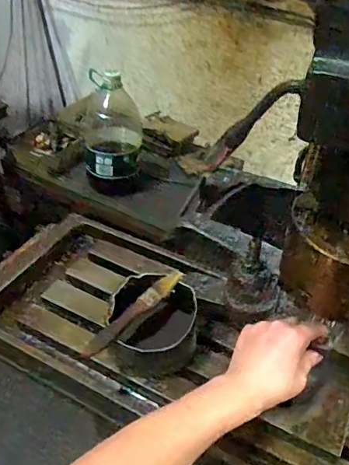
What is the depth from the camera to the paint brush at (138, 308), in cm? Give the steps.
Edge pixels: (82, 356), (181, 272)
Real span across the line of sight ≈ 14.5 cm
Apparent span = sqrt((181 - 82)^2 + (356 - 272)^2) = 130 px
Focal length ≈ 480 px
Depth = focal length * real span / apparent span = 480 * 14.5 / 130 = 53.5 cm
